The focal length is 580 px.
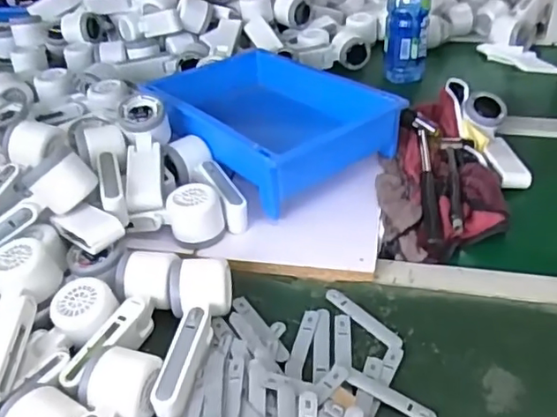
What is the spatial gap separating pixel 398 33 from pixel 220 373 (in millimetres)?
666

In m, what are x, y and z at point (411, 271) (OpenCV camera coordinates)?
(0.144, 0.068, 0.620)

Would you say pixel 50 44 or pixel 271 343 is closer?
pixel 271 343

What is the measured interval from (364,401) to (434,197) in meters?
0.290

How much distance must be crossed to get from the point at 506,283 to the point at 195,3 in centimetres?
74.9

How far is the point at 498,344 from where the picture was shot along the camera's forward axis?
53.6 cm

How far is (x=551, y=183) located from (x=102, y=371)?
603 millimetres

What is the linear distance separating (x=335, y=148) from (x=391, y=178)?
3.08 inches

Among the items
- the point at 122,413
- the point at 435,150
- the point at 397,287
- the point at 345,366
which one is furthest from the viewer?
the point at 435,150

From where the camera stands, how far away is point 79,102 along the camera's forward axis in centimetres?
88.3

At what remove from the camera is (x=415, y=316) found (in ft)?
1.870

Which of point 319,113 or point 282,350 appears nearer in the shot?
point 282,350

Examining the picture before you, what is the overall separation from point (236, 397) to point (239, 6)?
815 mm

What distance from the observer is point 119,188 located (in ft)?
2.091

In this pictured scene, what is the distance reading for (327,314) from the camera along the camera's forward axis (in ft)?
1.902

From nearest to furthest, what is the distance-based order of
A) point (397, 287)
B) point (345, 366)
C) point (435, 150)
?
1. point (345, 366)
2. point (397, 287)
3. point (435, 150)

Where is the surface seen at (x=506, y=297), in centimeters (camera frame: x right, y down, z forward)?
(23.0, 9.0, 58.0)

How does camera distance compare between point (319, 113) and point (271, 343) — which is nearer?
point (271, 343)

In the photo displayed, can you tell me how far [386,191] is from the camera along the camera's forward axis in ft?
2.283

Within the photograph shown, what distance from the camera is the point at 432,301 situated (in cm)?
58.4

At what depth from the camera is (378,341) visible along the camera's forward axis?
0.548 m

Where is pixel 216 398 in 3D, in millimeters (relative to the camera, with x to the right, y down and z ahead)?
(-52, 161, 489)

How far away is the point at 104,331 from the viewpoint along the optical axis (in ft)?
1.768
